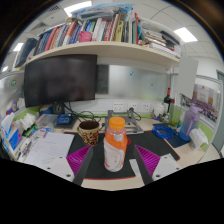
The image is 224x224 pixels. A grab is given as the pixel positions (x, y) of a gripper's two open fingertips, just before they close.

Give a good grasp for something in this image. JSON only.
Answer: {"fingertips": [[101, 132], [129, 133]]}

